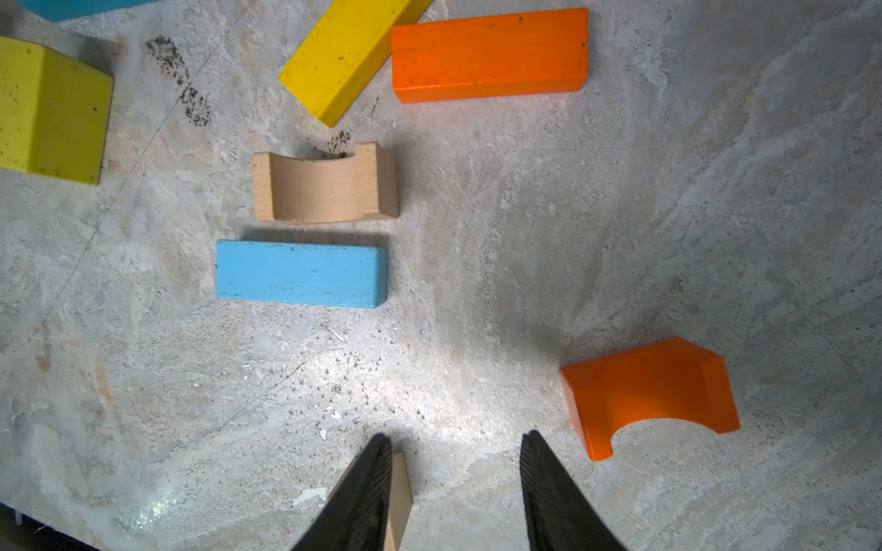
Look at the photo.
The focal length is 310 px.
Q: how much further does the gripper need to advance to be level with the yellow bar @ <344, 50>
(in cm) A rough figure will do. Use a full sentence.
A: Ignoring sideways offset, the yellow bar @ <344, 50> is ahead of the fingertips along the gripper's pointing direction by 11 cm.
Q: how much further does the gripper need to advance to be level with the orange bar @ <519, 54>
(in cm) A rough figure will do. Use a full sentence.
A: Ignoring sideways offset, the orange bar @ <519, 54> is ahead of the fingertips along the gripper's pointing direction by 11 cm.
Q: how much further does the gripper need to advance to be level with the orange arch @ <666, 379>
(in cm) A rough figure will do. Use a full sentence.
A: Ignoring sideways offset, the orange arch @ <666, 379> is ahead of the fingertips along the gripper's pointing direction by 4 cm.
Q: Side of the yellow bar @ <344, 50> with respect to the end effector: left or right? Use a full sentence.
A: The side of the gripper that the yellow bar @ <344, 50> is on is the left.
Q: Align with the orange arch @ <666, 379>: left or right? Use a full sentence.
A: With the gripper as reference, the orange arch @ <666, 379> sits to the right.
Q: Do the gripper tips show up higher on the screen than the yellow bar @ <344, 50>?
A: No.
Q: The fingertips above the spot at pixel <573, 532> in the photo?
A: Yes.
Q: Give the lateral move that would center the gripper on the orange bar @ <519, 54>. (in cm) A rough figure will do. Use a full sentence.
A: Relative to the jaws, the side-to-side position of the orange bar @ <519, 54> is 3 cm to the right.
